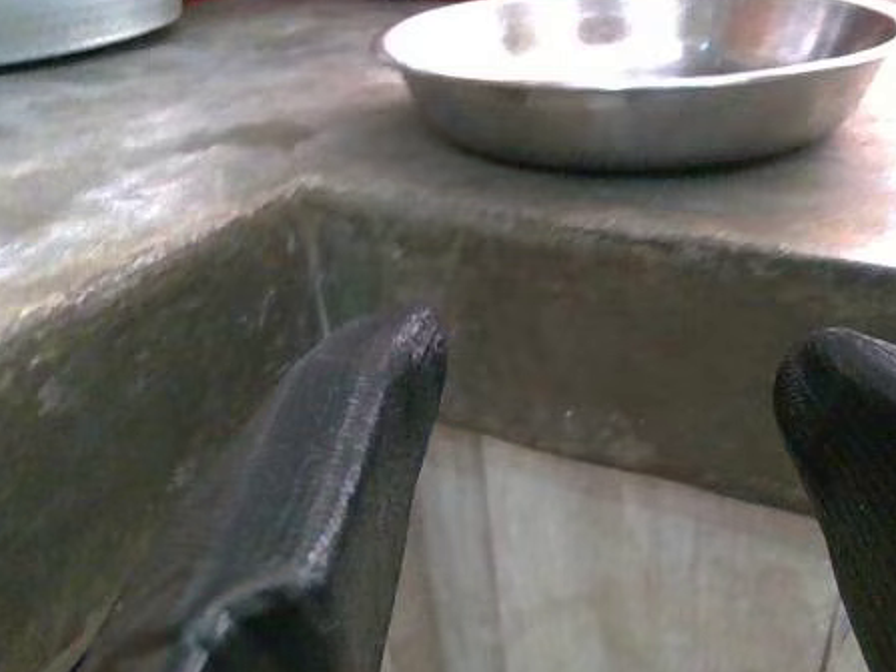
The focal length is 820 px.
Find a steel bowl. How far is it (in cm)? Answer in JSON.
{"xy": [692, 43], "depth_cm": 32.0}
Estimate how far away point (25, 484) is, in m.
0.17
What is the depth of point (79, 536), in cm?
18.3
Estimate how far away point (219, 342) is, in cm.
21.4
